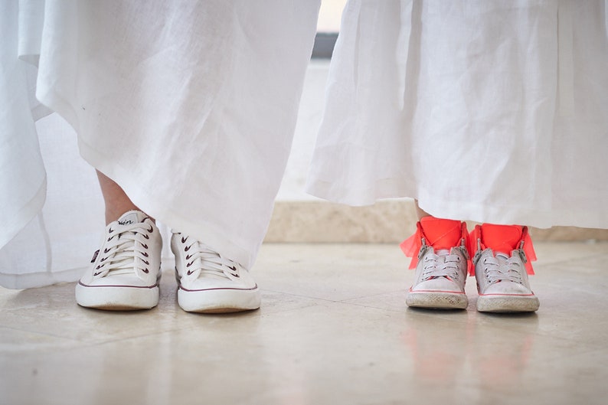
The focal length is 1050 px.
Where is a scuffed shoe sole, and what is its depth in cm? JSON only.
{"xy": [117, 297], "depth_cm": 127.1}
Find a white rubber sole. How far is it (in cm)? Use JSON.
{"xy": [219, 300], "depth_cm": 126.8}
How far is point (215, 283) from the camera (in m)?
1.286
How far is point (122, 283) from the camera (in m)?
1.283
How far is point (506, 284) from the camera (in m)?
1.320
